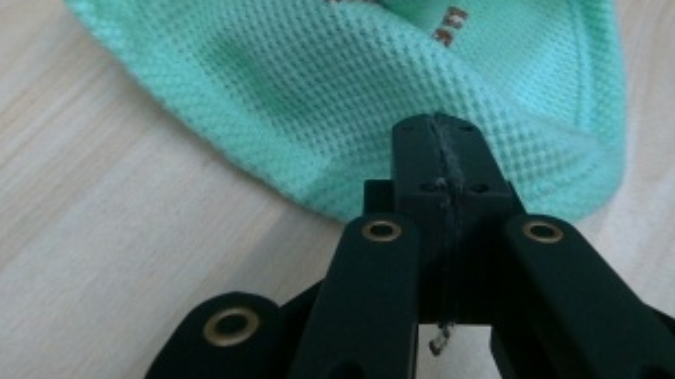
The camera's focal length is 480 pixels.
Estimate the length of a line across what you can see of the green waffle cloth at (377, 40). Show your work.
Actual span: about 12.8 cm
Edges: (99, 40), (616, 40)
Span in pixels = 616 - 99 = 517 px
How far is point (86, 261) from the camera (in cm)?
10.9
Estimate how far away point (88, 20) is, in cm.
9.8
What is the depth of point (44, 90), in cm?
12.3
